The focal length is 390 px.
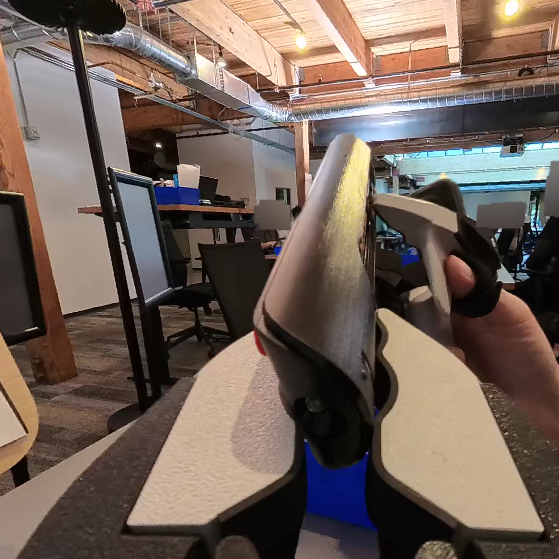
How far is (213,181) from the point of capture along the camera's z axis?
3.07 meters

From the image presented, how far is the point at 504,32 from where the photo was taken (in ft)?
16.44

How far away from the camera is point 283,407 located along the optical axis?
0.08 meters

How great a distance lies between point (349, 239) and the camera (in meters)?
0.11

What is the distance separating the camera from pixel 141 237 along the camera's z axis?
101.8 centimetres

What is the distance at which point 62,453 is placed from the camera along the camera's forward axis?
1971mm

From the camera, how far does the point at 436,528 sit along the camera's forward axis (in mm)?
55

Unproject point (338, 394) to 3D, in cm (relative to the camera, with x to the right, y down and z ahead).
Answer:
(1.2, 2.3, 7.3)

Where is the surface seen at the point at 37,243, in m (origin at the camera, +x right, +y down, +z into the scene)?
(-1.530, -0.191, 2.919)

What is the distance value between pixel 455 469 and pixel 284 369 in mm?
37

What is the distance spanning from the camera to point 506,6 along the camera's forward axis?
452.1 centimetres

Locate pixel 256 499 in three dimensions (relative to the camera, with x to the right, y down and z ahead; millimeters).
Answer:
(-3, 38, 63)

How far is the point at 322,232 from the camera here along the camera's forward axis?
0.339 feet
